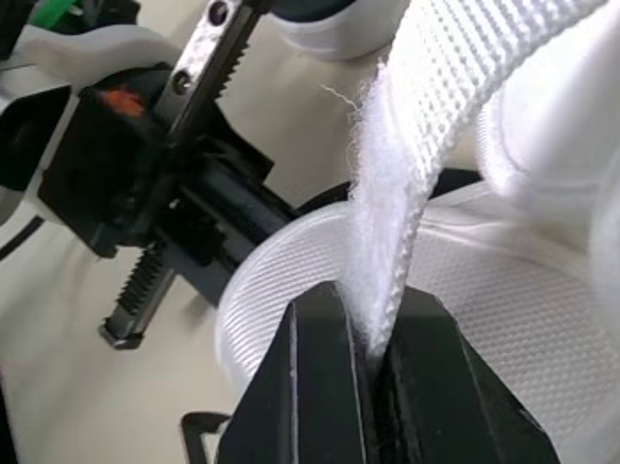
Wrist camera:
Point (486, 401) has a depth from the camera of 7 centimetres.
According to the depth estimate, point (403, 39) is 8 centimetres from the camera.
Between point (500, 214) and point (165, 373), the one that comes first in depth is point (500, 214).
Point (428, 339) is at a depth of 7 centimetres.
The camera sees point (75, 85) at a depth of 17 centimetres.
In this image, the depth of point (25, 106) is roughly 14 centimetres.
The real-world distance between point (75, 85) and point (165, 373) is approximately 12 centimetres.
